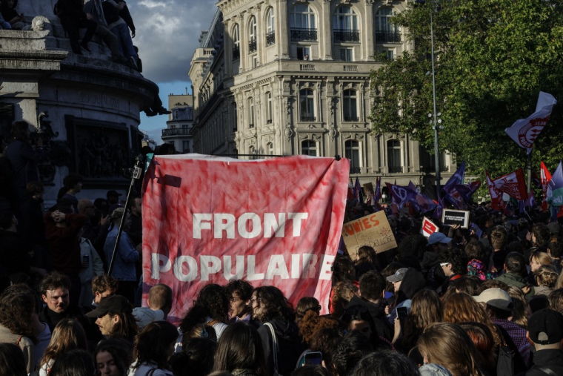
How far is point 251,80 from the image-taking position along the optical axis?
2437 inches

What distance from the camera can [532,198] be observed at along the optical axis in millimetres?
22953

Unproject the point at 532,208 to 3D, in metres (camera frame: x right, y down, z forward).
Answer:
(6.32, 0.52, 22.30)

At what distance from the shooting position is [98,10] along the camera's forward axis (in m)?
17.6

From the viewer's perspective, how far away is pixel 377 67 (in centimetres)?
5988

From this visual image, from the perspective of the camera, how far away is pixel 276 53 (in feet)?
194

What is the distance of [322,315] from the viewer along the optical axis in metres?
6.09

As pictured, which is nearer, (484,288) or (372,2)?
(484,288)

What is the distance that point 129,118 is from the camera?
18.1m

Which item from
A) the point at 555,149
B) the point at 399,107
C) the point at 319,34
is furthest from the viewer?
the point at 319,34

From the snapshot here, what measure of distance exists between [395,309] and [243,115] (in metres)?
57.2

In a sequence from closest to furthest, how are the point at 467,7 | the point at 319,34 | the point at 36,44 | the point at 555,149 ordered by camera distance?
the point at 36,44 < the point at 555,149 < the point at 467,7 < the point at 319,34

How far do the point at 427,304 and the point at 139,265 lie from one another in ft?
17.7

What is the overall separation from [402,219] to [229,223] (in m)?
9.39

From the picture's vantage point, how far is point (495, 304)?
640cm

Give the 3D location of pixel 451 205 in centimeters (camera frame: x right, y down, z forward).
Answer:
(492, 49, 2561)

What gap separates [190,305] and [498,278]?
3.01m

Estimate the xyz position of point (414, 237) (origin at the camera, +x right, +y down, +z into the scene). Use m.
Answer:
(1.67, 0.62, 11.12)

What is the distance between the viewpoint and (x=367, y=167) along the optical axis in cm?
5991

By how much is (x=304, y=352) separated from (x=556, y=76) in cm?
3236

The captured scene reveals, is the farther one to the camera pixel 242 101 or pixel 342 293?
pixel 242 101

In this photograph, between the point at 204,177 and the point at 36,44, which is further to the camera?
the point at 36,44

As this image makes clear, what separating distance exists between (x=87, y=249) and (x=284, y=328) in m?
3.97
